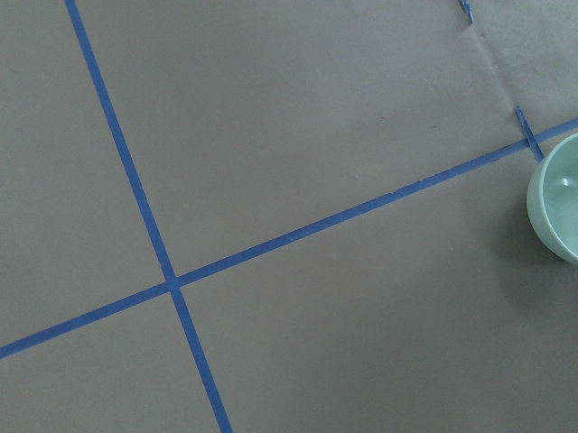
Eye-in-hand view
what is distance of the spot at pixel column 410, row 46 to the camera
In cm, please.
Approximately 45.4 centimeters.
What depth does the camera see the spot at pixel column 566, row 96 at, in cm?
Around 45.9 centimeters.
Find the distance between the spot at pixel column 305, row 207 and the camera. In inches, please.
Somewhere near 16.4 inches.
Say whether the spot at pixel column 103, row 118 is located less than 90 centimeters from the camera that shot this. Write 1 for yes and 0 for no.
1
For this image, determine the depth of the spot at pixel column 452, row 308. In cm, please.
About 41.2 centimeters.
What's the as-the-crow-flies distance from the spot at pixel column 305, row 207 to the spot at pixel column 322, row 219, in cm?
Roughly 2.1 centimeters.
